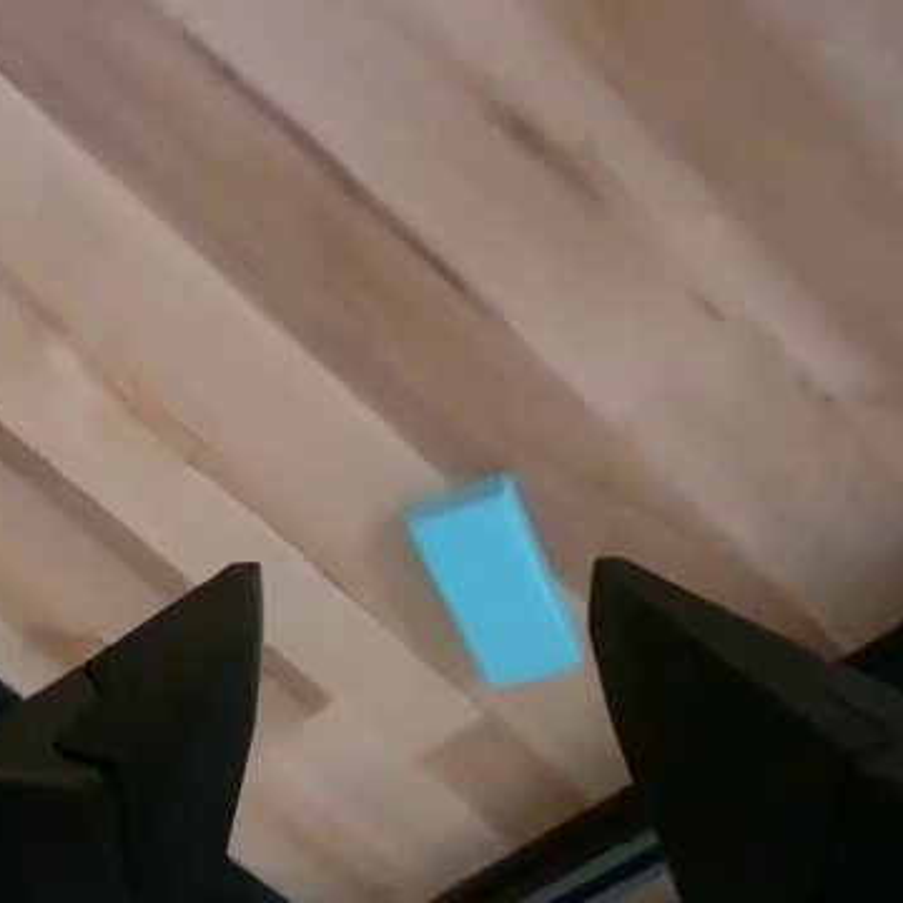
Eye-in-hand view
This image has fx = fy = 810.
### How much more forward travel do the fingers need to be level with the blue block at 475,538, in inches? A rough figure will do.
4 in or so.

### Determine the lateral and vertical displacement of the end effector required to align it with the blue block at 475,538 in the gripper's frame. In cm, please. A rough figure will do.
Shift 2 cm right and 5 cm down.

